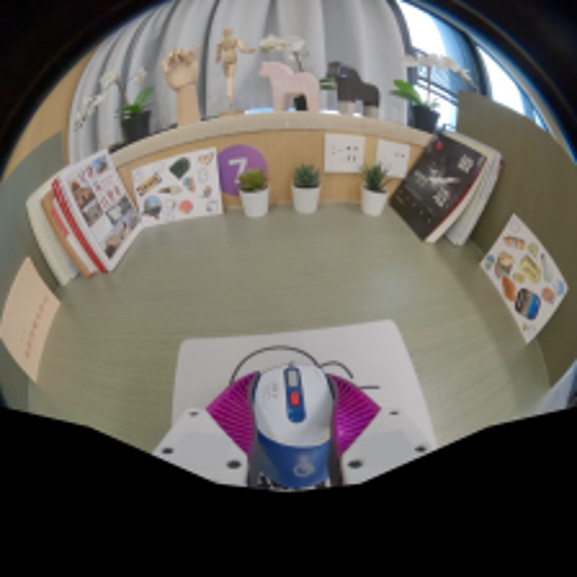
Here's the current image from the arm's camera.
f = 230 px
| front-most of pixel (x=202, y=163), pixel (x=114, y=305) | Pixel (x=114, y=305) |
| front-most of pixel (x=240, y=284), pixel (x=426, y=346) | Pixel (x=426, y=346) |
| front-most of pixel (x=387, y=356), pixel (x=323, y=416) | Pixel (x=323, y=416) |
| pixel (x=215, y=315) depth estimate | 27.0 centimetres |
